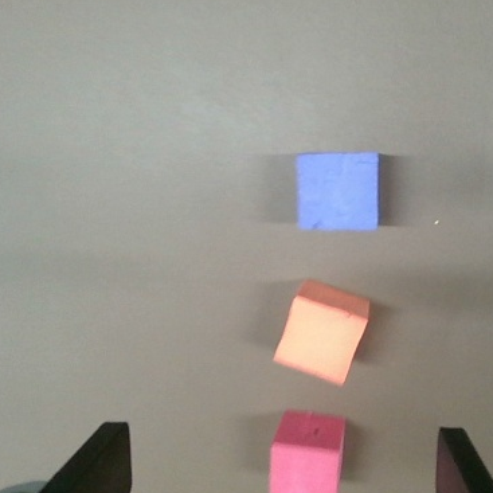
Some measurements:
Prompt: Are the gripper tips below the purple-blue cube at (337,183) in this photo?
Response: Yes.

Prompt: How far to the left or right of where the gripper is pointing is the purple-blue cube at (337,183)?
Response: Just about 1.0 inches right.

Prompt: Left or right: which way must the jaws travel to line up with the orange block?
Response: Should be right.

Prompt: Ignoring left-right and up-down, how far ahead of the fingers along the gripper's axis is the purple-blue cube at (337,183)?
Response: About 9.5 inches, forward only.

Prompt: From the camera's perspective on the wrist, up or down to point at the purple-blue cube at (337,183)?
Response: Up.

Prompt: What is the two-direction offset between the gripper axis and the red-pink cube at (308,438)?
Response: Go 0.1 inches right and 4.9 inches down.

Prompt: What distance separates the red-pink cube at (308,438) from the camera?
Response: 18.3 inches or so.

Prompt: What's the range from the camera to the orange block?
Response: Looks like 16.6 inches.

